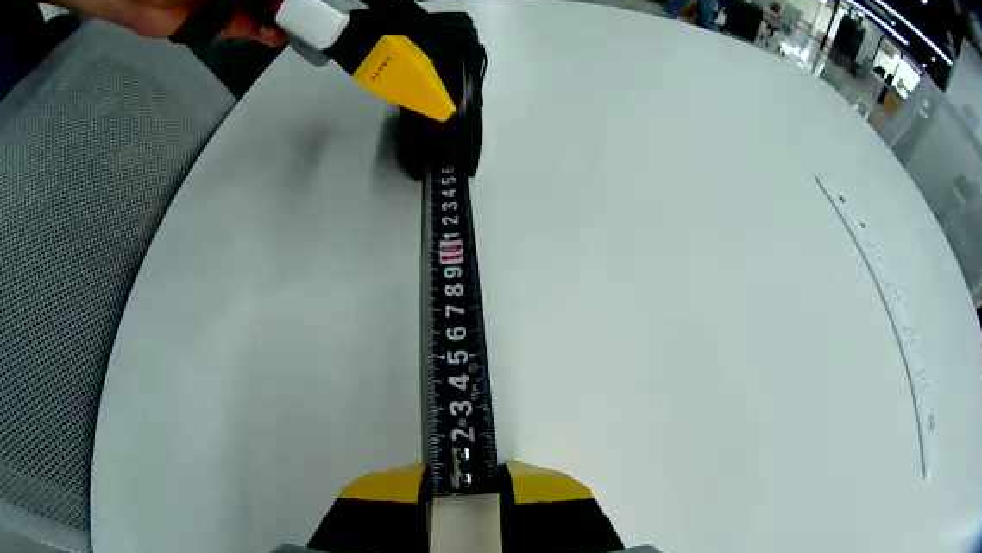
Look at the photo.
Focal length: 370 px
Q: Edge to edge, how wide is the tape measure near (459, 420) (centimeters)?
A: 2.3 cm.
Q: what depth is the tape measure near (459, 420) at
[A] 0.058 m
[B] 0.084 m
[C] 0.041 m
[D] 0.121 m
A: D
